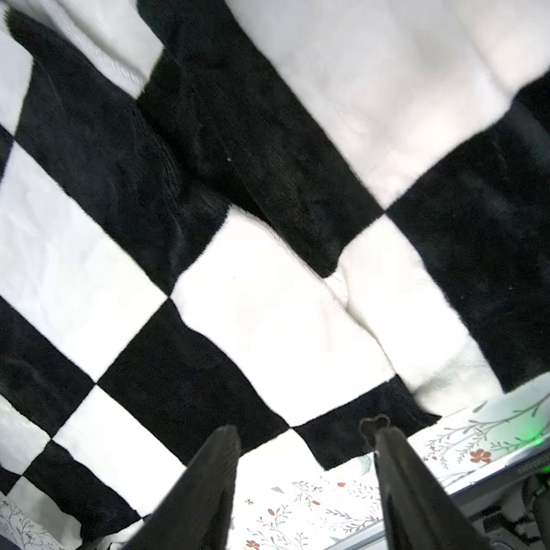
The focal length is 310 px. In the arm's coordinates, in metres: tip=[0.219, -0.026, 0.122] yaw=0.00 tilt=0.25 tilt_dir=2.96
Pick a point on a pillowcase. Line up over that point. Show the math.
Pillowcase: pixel (264, 310)
Where the gripper would land: (359, 280)
Offset right in the image: about -0.066 m
Offset up in the image: about -0.031 m
Image right, in the arm's axes = (cos(yaw), sin(yaw)) = (cos(0.00), sin(0.00)) = (1.000, 0.000)
Image up, in the arm's axes = (-sin(yaw), cos(yaw)) = (0.000, 1.000)
Move = offset right * image right + offset up * image up = -0.066 * (1.000, 0.000) + (-0.031) * (0.000, 1.000) = (-0.066, -0.031) m
Target = tip + move = (0.219, -0.026) + (-0.066, -0.031) = (0.153, -0.057) m
Distance to move = sqrt((-0.066)^2 + (-0.031)^2) = 0.073 m
Lined up before moving (within 0.02 m)? 0.073 >= 0.02, so no
